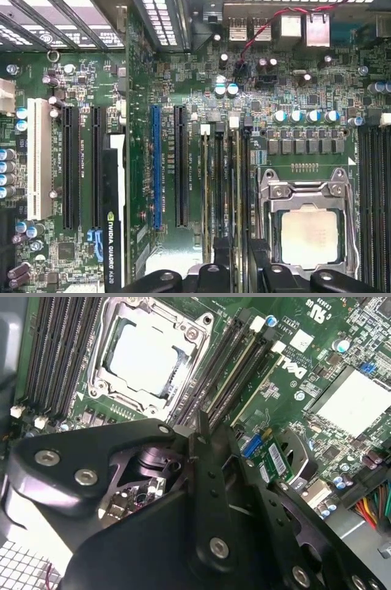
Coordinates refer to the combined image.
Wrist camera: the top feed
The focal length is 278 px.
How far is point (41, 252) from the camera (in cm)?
20.4
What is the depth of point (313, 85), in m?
0.219
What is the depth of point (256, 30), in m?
0.202
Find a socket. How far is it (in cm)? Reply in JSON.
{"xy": [308, 236], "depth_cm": 20.8}
